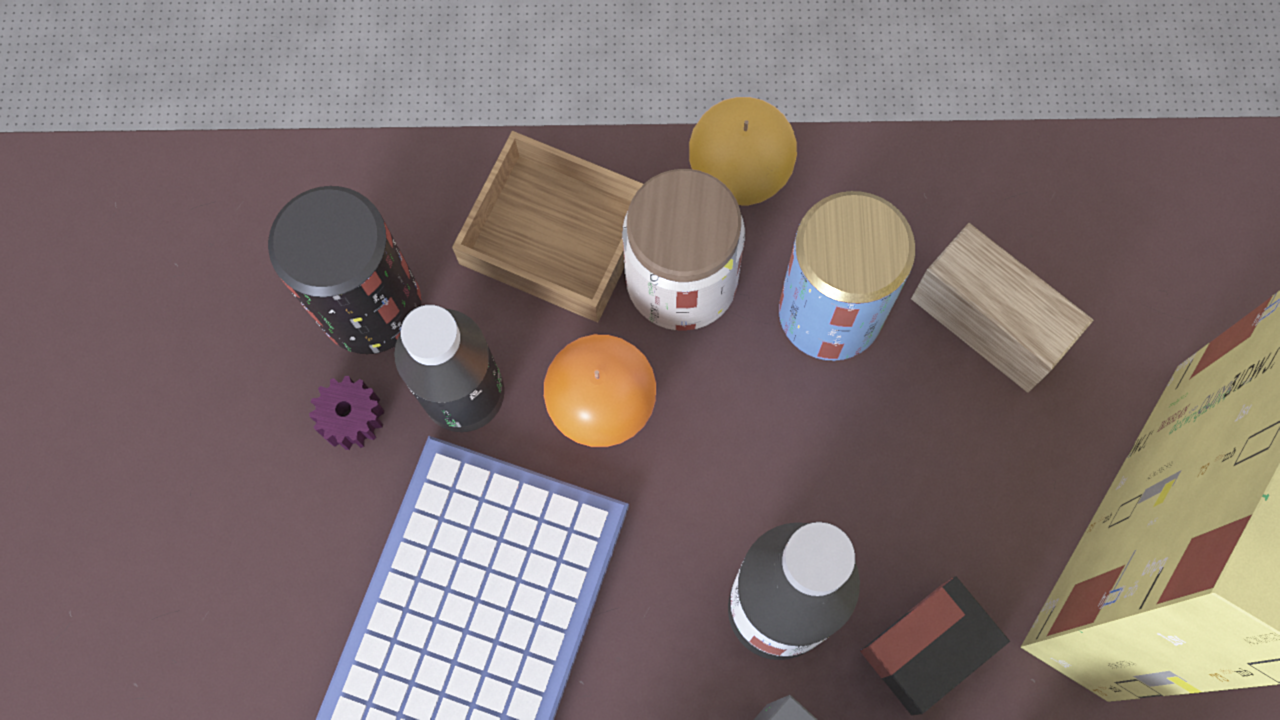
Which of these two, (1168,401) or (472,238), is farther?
(472,238)

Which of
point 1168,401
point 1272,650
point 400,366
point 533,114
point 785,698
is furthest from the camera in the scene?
point 533,114

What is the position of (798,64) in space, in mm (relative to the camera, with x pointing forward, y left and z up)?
(1922, -226, 421)

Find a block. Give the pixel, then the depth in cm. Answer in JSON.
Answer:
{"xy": [1000, 308], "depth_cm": 79.7}

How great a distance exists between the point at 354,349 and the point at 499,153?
16.4 centimetres

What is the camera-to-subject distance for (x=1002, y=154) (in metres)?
0.887

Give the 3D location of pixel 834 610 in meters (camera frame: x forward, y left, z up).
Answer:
(0.648, -0.093, -0.120)

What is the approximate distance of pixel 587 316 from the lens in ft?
2.813

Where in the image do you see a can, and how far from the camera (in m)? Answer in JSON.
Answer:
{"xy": [845, 274], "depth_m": 0.737}

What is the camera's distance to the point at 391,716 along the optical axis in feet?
2.556

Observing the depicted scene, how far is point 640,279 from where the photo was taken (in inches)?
31.11

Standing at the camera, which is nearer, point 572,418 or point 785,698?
point 785,698

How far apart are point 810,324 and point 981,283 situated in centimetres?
10.6

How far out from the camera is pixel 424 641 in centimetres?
79.0

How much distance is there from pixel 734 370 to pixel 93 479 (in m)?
0.405

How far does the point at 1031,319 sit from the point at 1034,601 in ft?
0.554

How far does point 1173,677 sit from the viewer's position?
65.8 centimetres

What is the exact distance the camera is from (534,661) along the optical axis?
2.579 ft

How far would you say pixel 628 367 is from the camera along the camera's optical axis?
2.596 ft
